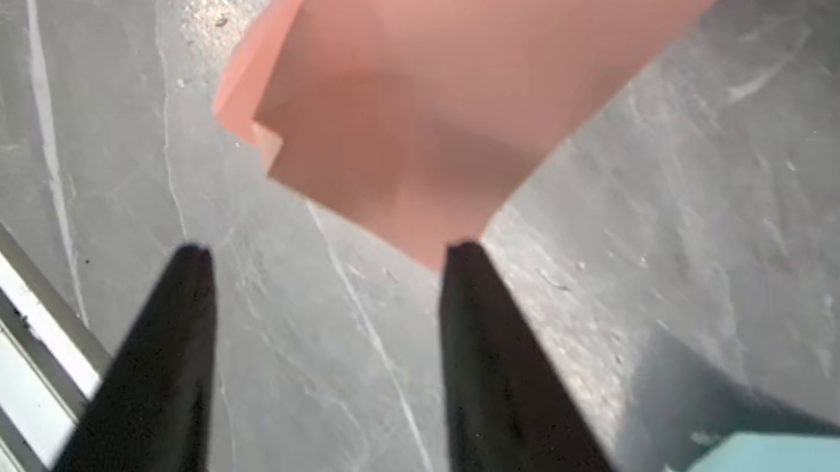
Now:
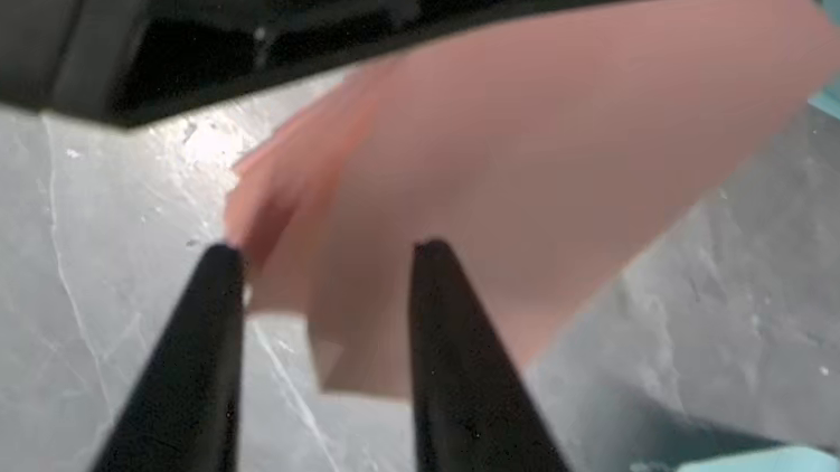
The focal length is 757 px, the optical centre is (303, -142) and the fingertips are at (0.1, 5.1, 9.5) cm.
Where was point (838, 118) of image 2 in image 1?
out of view
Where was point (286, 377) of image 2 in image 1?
[357, 301]
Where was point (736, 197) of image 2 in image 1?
[804, 169]
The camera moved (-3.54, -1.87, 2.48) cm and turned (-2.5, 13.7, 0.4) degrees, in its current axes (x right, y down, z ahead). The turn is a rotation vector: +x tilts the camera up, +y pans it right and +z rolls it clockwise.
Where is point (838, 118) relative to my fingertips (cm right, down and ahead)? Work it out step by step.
In image 1: out of view, so can't triangulate
Depth ≈ 20.3 cm
Right of the camera ≈ 14.3 cm
Down from the camera ≈ 6.5 cm
From the fingertips = (right, down, depth) - fingertips = (14.3, 6.5, 20.3) - (0.1, 5.1, 9.5) = (14.2, 1.4, 10.8) cm
Between the fingers? no
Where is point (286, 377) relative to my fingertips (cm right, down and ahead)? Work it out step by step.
In image 1: (357, 301)
Lens distortion: small
With the camera's turn undone = (357, 301) rotated by (2.5, -13.7, -0.4) degrees = (179, 262)
Shift in y = 262 - 377 = -115 px
Pixels from centre = 262 - (-142) = 404 px
Depth = (focal length × move down - pixels from centre × move ahead) / shift = (757 × (-1.87) - 404 × 2.48) / (-115) = (-1415.59 - 1001.92) / (-115) = -2417.51 / (-115) = 21.0 cm
Right of the camera ≈ -0.5 cm
Down from the camera ≈ 13.5 cm
From the fingertips = (right, down, depth) - fingertips = (-0.5, 13.5, 21.0) - (0.1, 5.1, 9.5) = (-0.6, 8.4, 11.5) cm
Between the fingers? no
